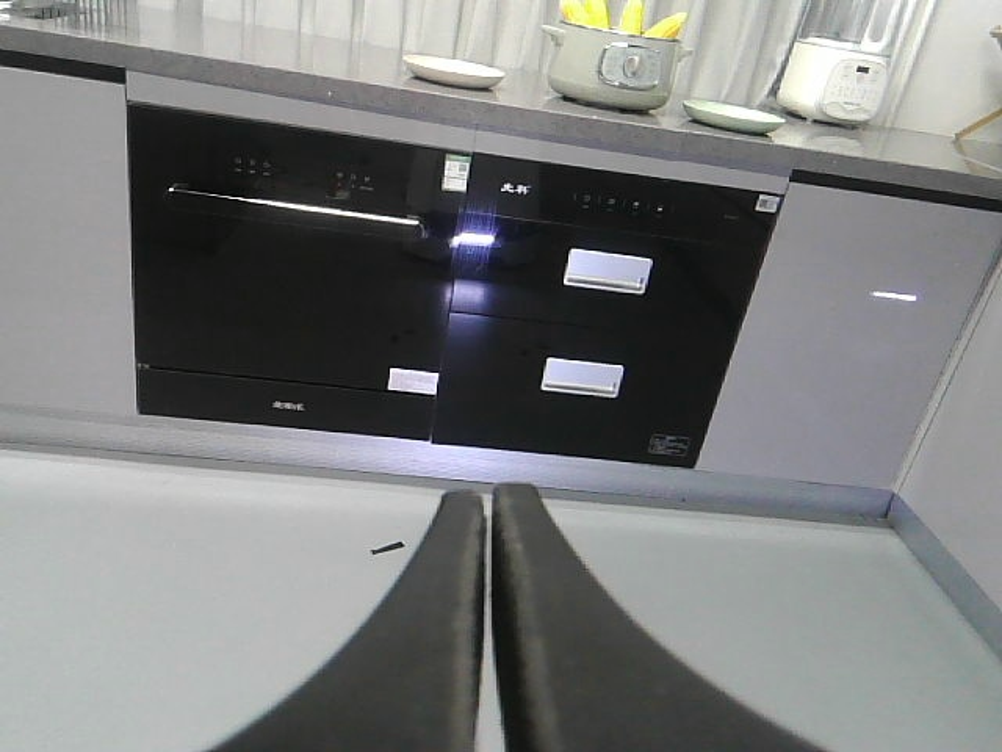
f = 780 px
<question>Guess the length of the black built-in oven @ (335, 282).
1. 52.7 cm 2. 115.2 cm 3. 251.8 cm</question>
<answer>2</answer>
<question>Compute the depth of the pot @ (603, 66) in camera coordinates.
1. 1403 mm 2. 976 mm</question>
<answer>1</answer>
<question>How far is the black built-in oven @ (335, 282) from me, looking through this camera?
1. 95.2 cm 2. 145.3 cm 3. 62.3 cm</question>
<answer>2</answer>
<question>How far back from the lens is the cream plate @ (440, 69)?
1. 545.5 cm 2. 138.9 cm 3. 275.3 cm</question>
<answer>2</answer>
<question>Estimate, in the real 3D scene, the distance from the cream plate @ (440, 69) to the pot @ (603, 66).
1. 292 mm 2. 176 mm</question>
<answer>1</answer>
